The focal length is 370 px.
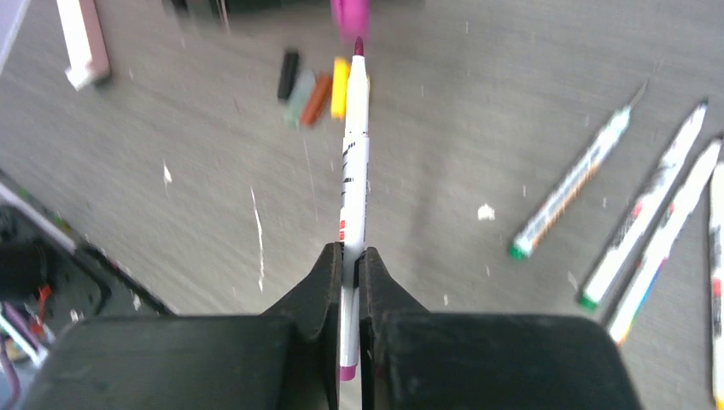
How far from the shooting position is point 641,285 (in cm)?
20.3

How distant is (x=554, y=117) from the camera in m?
0.23

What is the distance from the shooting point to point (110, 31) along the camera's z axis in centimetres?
38.6

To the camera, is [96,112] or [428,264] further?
[96,112]

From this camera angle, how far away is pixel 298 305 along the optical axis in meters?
0.09

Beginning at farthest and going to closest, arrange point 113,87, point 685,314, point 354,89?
1. point 113,87
2. point 685,314
3. point 354,89

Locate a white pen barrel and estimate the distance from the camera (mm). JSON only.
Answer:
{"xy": [354, 162], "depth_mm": 126}

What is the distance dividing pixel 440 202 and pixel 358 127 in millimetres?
139

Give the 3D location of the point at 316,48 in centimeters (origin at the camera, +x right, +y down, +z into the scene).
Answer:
(-3.3, -13.0, 29.7)

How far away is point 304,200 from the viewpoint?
28.7 centimetres

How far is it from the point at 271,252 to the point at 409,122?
0.14 metres

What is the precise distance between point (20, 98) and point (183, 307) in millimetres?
345

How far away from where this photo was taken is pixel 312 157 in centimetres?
28.8

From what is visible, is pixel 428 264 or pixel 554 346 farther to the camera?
pixel 428 264

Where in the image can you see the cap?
[351, 15]

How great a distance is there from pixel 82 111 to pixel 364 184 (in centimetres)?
40.5

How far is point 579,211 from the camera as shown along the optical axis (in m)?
0.22

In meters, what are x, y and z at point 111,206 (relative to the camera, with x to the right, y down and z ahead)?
(-0.242, -0.003, 0.361)

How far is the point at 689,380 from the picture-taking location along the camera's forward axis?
19.6cm
